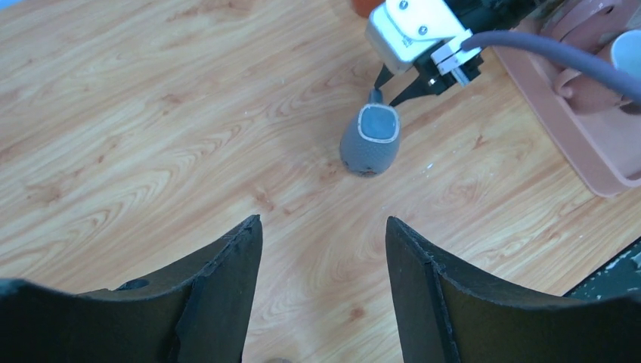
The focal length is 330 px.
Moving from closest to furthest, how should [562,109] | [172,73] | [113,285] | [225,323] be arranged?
[225,323]
[113,285]
[562,109]
[172,73]

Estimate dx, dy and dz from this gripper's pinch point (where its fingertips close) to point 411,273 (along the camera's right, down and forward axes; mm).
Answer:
(29, 11, -44)

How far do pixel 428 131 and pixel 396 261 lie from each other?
1.077 feet

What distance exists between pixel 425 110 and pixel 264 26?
9.72 inches

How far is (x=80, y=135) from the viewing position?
407mm

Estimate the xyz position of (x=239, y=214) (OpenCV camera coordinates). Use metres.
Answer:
(-0.104, 0.036, 0.392)

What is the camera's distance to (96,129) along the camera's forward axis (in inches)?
16.13

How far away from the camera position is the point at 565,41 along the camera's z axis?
38.6 centimetres

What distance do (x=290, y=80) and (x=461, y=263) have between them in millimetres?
384

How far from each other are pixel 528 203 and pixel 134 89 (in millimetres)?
524

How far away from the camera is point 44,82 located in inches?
16.61

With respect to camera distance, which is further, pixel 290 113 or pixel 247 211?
pixel 290 113

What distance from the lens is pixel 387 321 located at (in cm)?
37.0

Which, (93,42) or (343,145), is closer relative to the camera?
(343,145)

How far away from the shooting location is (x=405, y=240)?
4.49 inches

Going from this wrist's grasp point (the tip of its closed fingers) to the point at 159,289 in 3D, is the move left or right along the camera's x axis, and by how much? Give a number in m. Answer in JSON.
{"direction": "left", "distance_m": 0.034}

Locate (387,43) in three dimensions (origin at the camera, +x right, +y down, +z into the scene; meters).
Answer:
(0.038, -0.088, 0.204)

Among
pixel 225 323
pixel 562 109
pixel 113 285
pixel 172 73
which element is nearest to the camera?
pixel 225 323

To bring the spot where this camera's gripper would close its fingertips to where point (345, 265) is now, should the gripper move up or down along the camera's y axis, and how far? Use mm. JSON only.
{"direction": "down", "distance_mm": 77}

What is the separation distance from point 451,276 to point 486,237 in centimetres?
35.2

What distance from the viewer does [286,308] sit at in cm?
37.0

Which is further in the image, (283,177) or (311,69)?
(311,69)

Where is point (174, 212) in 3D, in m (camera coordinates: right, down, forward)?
(-0.182, 0.034, 0.390)

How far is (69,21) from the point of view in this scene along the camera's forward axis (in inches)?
17.40

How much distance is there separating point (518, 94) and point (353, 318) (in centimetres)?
36.2

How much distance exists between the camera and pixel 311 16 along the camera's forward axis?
45.4 cm

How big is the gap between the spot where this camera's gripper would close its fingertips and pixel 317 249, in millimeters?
243
